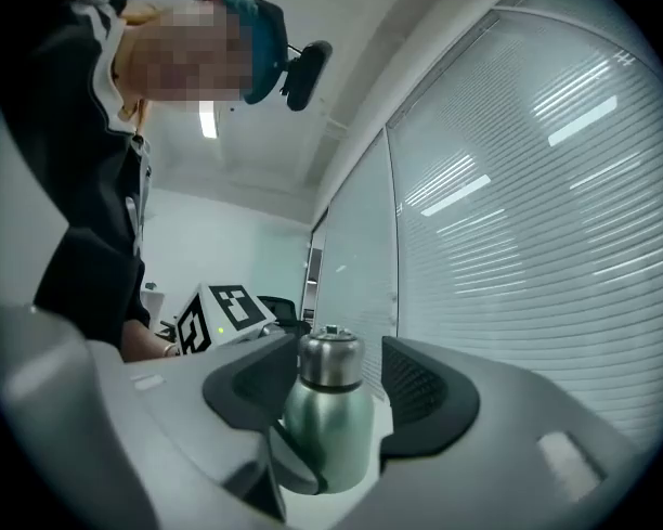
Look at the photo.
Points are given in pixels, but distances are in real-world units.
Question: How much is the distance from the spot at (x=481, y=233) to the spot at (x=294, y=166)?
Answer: It's about 3.02 m.

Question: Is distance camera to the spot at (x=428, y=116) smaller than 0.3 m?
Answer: No.

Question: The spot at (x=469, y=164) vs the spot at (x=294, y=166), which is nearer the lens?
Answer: The spot at (x=469, y=164) is nearer the lens.

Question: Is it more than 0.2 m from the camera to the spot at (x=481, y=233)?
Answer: Yes.

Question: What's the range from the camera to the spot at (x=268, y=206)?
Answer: About 2.64 m.

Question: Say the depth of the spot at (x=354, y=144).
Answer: It's roughly 1.46 m from the lens.

